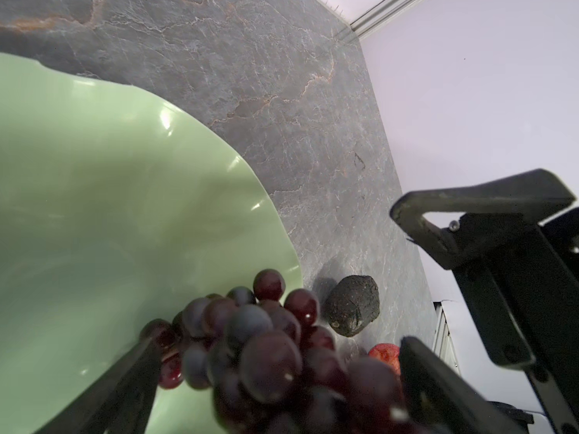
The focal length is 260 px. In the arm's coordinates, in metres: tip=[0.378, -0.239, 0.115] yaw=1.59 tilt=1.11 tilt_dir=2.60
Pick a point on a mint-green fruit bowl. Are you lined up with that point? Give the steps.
Mint-green fruit bowl: pixel (58, 218)
Where the gripper would land if lowered vertically: (172, 347)
Offset right in the image ≈ -0.060 m
Offset up in the image ≈ 0.054 m
Image right, in the arm's axes = (cos(yaw), sin(yaw)) = (cos(1.59), sin(1.59)) = (-0.019, 1.000)
Image up, in the arm's axes = (-sin(yaw), cos(yaw)) = (-1.000, -0.019)
Move = offset right × image right + offset up × image up = -0.060 × (-0.019, 1.000) + 0.054 × (-1.000, -0.019) = (-0.053, -0.061) m
New position = tip + move = (0.378, -0.239) + (-0.053, -0.061) = (0.325, -0.300) m
Distance to move = √((-0.053)² + (-0.061)²) = 0.081 m
Lined up (within 0.02 m)? 0.081 ≥ 0.02, so no
